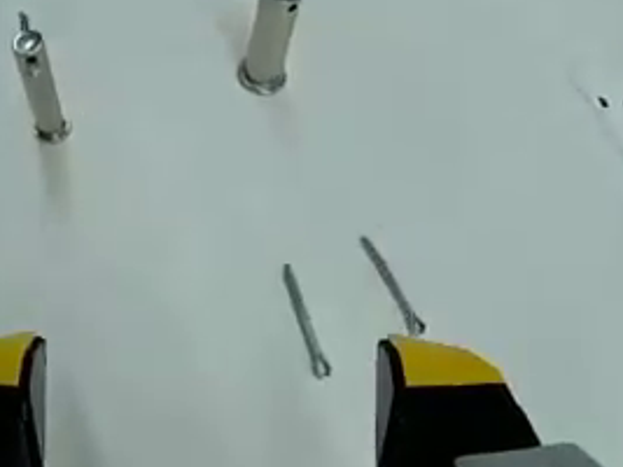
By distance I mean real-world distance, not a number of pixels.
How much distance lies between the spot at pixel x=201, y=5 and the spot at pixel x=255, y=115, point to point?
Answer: ~3.5 in
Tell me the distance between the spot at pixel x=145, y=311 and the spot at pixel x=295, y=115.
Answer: ~5.0 in
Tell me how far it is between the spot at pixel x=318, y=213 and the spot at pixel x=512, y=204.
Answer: ~4.7 in
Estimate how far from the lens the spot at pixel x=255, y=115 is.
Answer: ~9.8 in
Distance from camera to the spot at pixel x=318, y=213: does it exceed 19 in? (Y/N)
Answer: N
